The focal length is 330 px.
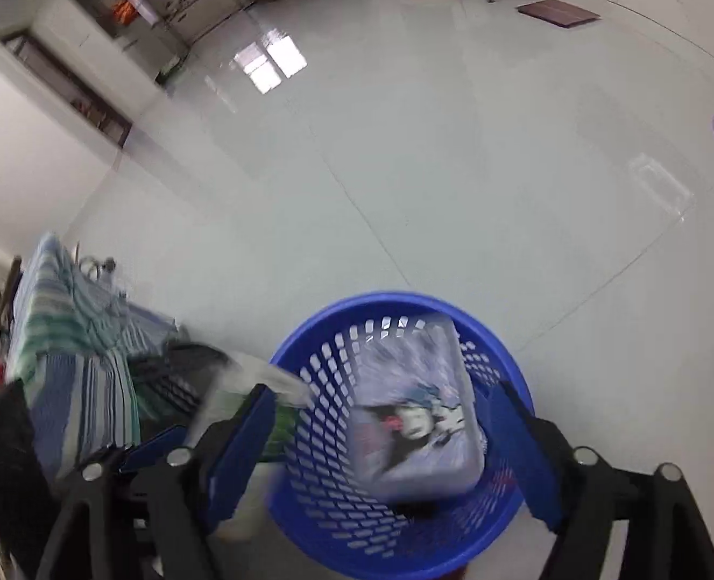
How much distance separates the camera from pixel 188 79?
2069 millimetres

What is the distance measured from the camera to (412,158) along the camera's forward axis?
25.30 inches

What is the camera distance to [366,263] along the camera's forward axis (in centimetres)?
58.6

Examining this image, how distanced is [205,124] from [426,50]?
3.260ft

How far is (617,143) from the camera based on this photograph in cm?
47.5

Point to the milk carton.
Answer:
[251, 381]

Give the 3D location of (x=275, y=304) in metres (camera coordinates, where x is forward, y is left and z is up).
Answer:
(0.629, 0.159, -0.028)

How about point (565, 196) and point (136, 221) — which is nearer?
point (565, 196)

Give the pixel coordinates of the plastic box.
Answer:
[417, 418]

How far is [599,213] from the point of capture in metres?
0.443

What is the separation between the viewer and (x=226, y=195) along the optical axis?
873 mm

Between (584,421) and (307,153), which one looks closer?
(584,421)

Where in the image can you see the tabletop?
(62,317)

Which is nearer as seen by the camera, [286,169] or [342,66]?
[286,169]

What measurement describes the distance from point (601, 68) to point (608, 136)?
34.9 cm

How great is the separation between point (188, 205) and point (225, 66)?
143.4cm

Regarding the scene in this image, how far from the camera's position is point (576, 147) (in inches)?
20.08

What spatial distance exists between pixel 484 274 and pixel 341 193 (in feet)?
1.135

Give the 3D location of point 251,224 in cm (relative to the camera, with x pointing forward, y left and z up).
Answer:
(76.2, 25.7, 15.9)

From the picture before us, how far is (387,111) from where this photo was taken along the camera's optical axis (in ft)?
2.450
